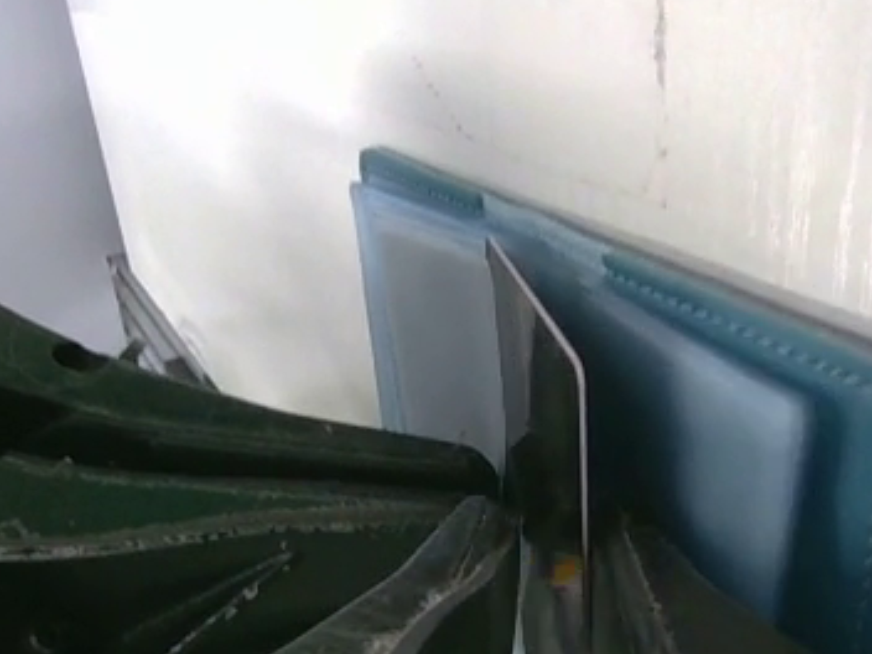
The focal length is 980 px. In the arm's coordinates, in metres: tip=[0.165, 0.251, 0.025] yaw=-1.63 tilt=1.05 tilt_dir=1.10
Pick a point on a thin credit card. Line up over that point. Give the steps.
Thin credit card: pixel (543, 380)
Where the gripper would land: (566, 515)
Error right in the image ≈ -0.011 m
Error up in the image ≈ 0.018 m
Image right, in the arm's axes = (cos(yaw), sin(yaw)) = (cos(-1.63), sin(-1.63)) = (-0.059, -0.998)
Image up, in the arm's axes = (-sin(yaw), cos(yaw)) = (0.998, -0.059)
Move = error right * image right + error up * image up = -0.011 * (-0.059, -0.998) + 0.018 * (0.998, -0.059) = (0.019, 0.010) m
Target = tip + move = (0.165, 0.251) + (0.019, 0.010) = (0.184, 0.261) m
Length of the move = sqrt(0.019^2 + 0.010^2) = 0.021 m
Already lined up (within 0.02 m)? 0.021 >= 0.02, so no
